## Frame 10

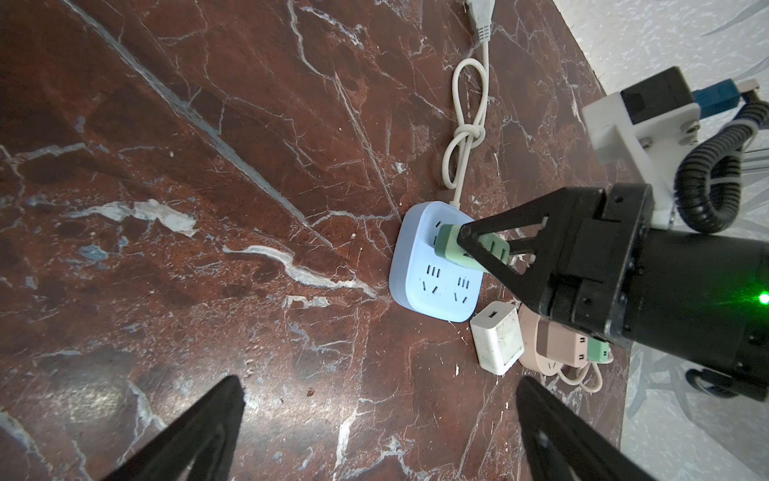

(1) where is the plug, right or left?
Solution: right
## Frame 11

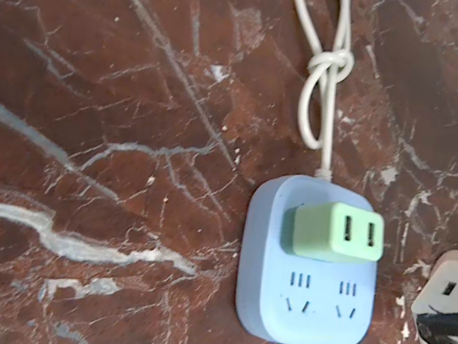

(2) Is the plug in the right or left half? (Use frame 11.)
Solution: right
